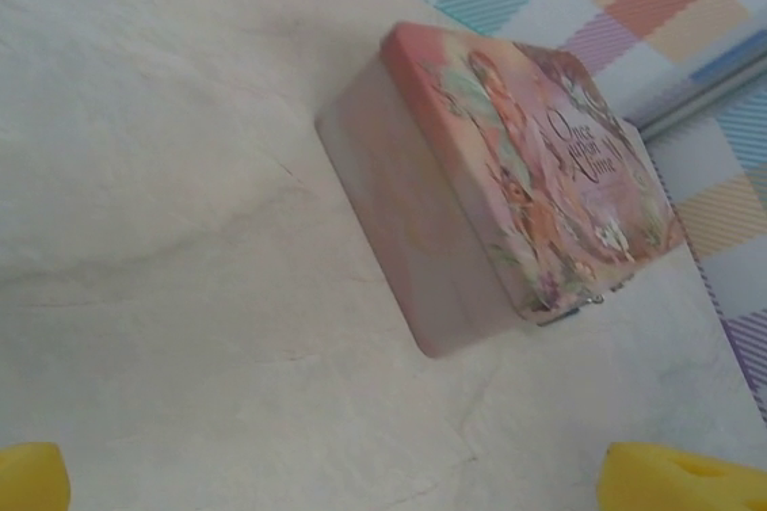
Along the approach direction, how far must the gripper still advance to reach the pink tin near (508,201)? Answer: 7.6 inches
The pink tin right of the gripper? Write 1 for yes and 0 for no. Answer: 1
